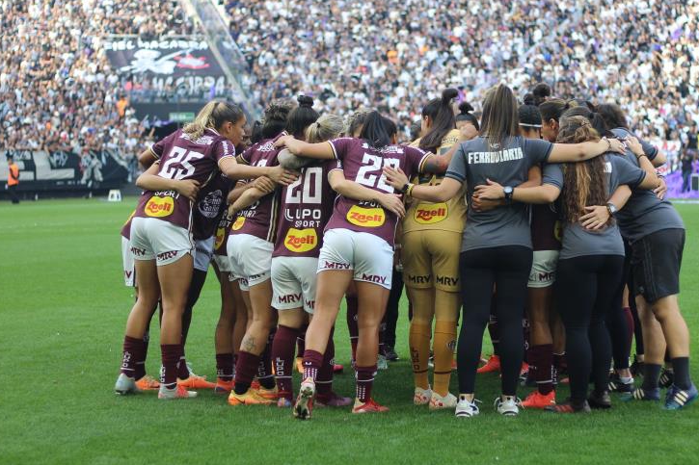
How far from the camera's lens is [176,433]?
19.3 feet

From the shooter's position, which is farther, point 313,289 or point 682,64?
point 682,64

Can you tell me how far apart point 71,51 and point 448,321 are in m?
39.0

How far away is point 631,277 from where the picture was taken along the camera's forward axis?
6.72m

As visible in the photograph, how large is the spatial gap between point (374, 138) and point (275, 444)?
2.20 meters

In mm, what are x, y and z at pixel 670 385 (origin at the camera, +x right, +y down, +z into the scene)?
(2383, 1138, 6893)

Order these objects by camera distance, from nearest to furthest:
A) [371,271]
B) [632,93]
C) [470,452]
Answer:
[470,452], [371,271], [632,93]

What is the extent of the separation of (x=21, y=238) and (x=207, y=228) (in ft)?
48.5

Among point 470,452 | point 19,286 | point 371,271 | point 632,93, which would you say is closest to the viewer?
point 470,452

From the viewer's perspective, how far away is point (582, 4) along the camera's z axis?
136ft

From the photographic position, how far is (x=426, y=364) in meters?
6.70

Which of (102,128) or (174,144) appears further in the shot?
(102,128)

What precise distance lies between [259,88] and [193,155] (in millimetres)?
34414

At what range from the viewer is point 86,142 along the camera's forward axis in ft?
123

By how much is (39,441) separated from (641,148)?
4.49 metres

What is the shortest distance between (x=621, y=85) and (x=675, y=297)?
32.3 meters

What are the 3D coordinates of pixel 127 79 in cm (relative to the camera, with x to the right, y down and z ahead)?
(-949, -656, 4040)

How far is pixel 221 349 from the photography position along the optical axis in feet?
24.2

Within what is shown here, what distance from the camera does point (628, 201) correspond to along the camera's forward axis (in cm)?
661

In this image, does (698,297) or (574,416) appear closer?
(574,416)

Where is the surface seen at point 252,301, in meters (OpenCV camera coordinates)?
(-0.71, 0.51, 6.84)

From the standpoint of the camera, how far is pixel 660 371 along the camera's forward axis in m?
7.04

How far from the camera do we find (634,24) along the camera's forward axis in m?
39.1
